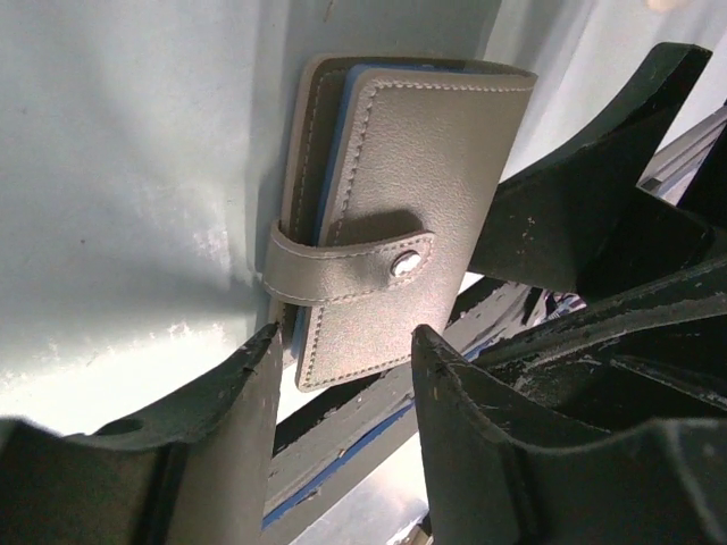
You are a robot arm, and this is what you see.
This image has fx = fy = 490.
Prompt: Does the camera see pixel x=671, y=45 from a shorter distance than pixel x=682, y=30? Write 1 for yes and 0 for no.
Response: 1

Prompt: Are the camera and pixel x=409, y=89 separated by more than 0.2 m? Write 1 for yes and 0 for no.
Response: 0

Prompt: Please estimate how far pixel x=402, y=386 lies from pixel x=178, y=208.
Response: 0.208 m

